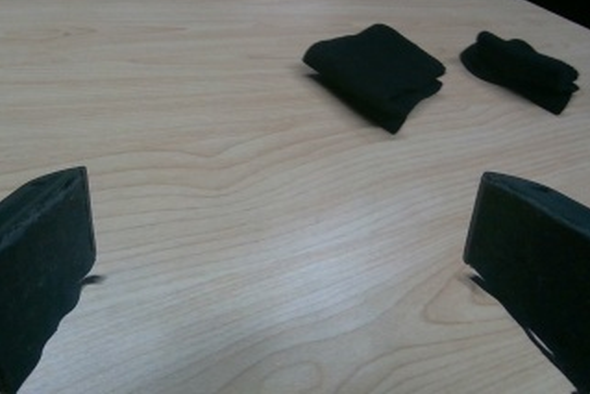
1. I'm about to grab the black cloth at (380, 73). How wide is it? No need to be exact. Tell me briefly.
Looks like 3 inches.
